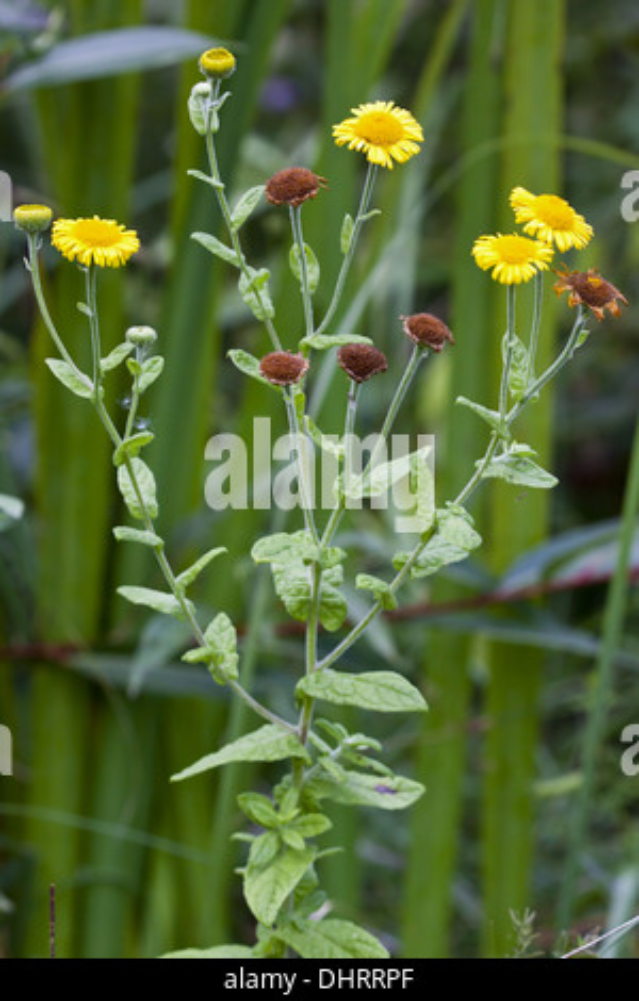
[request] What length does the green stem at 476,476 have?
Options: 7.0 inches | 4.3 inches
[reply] 4.3 inches
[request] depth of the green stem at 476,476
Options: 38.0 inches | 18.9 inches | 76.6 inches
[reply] 18.9 inches
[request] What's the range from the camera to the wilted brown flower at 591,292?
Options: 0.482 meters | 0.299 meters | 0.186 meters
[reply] 0.482 meters
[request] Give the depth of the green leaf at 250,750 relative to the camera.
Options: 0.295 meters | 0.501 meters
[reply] 0.501 meters
